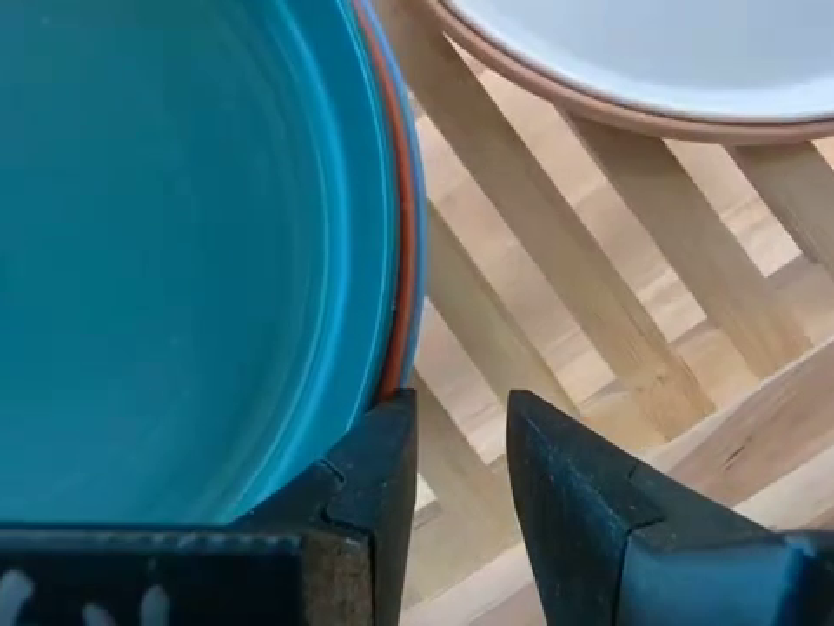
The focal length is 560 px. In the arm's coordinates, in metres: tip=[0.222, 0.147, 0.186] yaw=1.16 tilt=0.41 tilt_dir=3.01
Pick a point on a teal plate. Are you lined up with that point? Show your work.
Teal plate: at (129, 190)
Spot straight below the gripper: (473, 400)
Offset right in the image ≈ -0.078 m
Offset up in the image ≈ 0.050 m
Image right, in the arm's axes = (cos(yaw), sin(yaw)) = (cos(1.16), sin(1.16)) = (0.399, 0.917)
Image up, in the arm's axes = (-sin(yaw), cos(yaw)) = (-0.917, 0.399)
Move = offset right × image right + offset up × image up = -0.078 × (0.399, 0.917) + 0.050 × (-0.917, 0.399) = (-0.077, -0.052) m
Goal = tip + move = (0.222, 0.147) + (-0.077, -0.052) = (0.145, 0.095) m
Length of the move = √((-0.077)² + (-0.052)²) = 0.093 m
Lined up (within 0.02 m)? 0.093 ≥ 0.02, so no
